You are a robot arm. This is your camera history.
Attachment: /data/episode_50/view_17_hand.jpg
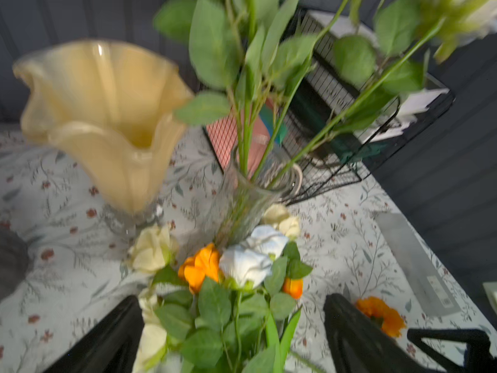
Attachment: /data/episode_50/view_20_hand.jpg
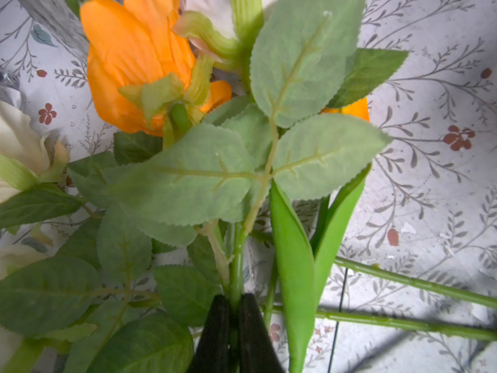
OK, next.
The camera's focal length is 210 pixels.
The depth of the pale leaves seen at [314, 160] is 10 cm.
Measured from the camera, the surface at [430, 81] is 16 cm away.
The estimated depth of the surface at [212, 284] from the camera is 12 cm.
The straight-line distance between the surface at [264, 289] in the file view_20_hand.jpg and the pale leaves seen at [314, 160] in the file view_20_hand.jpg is 9 cm.
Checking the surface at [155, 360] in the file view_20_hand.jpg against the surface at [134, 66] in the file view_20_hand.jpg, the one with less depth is the surface at [134, 66] in the file view_20_hand.jpg.
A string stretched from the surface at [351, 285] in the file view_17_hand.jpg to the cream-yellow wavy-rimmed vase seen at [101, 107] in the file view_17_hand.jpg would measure 49 cm.
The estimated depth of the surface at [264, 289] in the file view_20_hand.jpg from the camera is 14 cm.
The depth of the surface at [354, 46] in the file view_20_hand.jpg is 9 cm.
